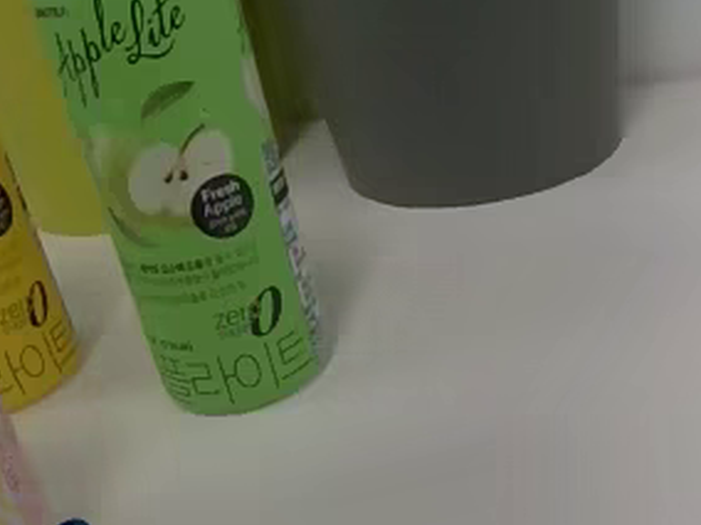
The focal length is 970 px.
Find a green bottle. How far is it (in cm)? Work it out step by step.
Position in the image: (186, 173)
Opposite edges: (72, 122), (258, 72)
Size in pixels = sqrt((258 - 72)**2 + (122 - 72)**2) = 193 px
True size ~ 6.0 cm
Distance from the camera = focal length * true size / size in pixels = 970 * 6.0 / 193 = 30.2 cm
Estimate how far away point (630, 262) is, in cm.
40.0
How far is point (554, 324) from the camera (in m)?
0.37
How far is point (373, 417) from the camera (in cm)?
33.0
